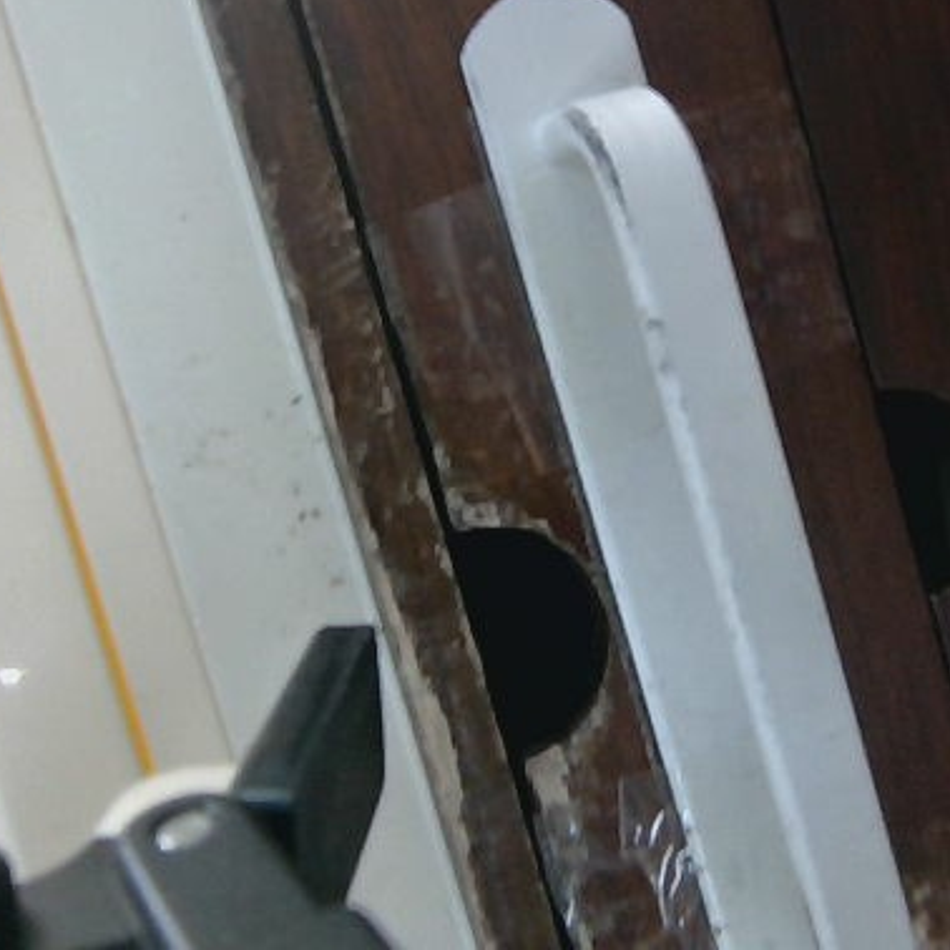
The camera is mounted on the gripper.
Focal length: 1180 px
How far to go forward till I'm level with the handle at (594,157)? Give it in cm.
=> 2.0 centimeters or so.
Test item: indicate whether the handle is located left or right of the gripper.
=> Confirmed: left.
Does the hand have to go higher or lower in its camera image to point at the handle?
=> In the picture, up.
